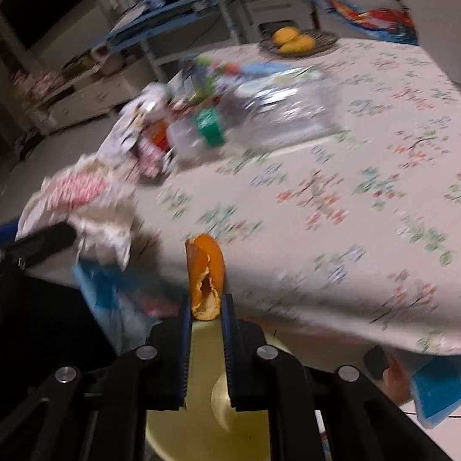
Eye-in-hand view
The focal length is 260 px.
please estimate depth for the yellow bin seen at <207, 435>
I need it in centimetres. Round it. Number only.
36
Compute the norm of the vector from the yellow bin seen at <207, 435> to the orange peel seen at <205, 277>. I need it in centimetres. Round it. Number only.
39
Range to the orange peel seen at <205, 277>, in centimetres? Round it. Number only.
13
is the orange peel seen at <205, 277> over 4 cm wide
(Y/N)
N
